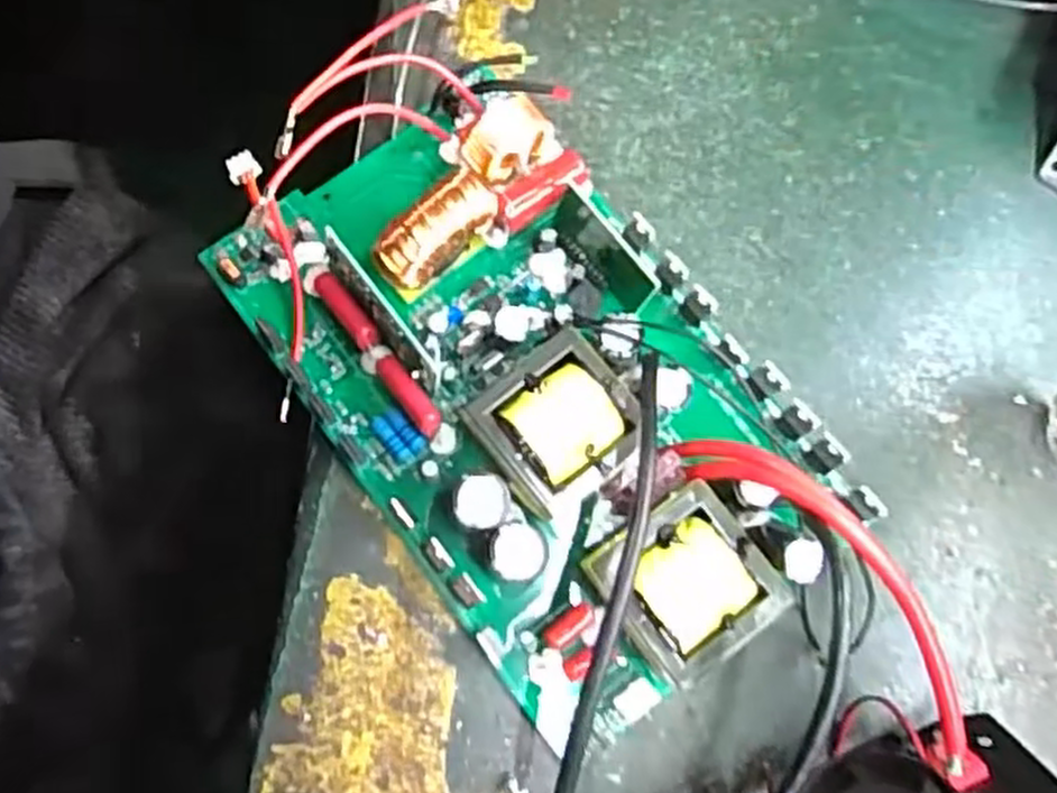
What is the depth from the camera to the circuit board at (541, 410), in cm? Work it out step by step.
Opposite edges: (371, 149), (736, 653)
Actual span across the view ~ 19.9 cm
Span in pixels = sqrt((736 - 371)**2 + (653 - 149)**2) = 622 px
Focal length ~ 880 px
Distance = focal length * actual span / span in pixels = 880 * 19.9 / 622 = 28.2 cm
